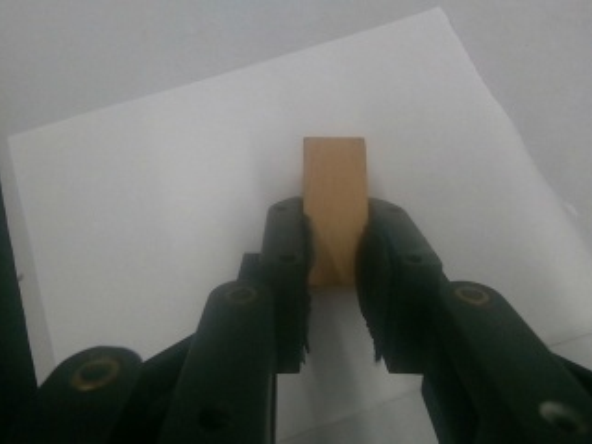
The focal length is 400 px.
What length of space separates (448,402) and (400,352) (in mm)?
14

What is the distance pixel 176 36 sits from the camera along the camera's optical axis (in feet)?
0.427

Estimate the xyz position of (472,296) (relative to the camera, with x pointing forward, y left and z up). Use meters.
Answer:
(0.070, -0.031, -0.013)

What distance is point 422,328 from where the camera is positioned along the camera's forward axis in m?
0.076

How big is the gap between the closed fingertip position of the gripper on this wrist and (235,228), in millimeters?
28

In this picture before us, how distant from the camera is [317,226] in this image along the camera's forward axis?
92 millimetres

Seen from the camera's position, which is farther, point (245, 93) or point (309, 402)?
point (245, 93)

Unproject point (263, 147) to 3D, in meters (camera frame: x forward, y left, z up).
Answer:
(0.120, 0.010, 0.022)

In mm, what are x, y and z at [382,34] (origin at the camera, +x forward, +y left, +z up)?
(129, -28, 61)

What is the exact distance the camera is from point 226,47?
12.9 cm

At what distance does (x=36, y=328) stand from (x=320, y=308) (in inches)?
3.07

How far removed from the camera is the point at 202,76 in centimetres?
12.6

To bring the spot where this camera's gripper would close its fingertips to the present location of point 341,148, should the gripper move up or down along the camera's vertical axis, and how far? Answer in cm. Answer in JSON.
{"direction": "up", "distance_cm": 2.3}

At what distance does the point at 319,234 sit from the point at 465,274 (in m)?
0.047

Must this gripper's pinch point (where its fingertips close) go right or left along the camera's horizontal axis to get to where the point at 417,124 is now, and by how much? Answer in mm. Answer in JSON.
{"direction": "right", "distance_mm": 27}

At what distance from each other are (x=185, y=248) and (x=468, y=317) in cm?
7.7

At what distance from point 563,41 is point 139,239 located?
14.6 cm

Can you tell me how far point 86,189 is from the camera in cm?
11.8

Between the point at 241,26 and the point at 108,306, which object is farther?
the point at 241,26

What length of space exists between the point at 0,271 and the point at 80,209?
0.091ft

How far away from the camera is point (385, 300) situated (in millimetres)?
76

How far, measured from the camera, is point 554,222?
0.114m

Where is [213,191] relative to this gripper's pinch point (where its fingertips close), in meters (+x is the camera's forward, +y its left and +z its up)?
(0.005, 0.034, 0.015)

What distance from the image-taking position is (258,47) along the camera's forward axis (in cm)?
12.9
